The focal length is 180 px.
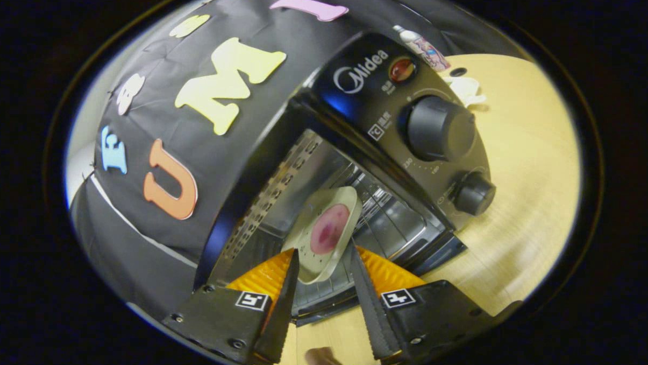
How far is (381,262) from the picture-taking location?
107 millimetres

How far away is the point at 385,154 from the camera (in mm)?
83

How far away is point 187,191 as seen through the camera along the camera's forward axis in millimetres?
434

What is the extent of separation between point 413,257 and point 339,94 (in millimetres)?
168

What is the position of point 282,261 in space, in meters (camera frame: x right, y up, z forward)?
(-0.031, -0.066, 0.112)

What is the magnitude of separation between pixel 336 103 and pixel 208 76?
0.547m

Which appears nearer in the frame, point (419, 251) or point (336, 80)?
point (336, 80)

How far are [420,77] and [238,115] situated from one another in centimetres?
47.3

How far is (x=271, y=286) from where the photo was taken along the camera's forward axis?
0.078m

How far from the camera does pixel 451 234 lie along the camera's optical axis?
12.5 centimetres

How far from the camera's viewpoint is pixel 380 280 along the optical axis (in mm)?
85

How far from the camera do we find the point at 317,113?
0.072m

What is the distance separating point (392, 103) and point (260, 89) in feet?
1.556

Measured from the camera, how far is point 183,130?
367mm

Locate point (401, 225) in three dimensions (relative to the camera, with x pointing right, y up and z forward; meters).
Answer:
(0.085, -0.053, 0.169)

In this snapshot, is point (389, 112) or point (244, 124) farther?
point (244, 124)

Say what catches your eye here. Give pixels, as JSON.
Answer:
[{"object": "bottle", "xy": [426, 50]}, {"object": "pink food slice", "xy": [327, 231]}, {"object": "white dish", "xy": [465, 88]}]

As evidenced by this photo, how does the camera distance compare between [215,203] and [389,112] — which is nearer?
[389,112]
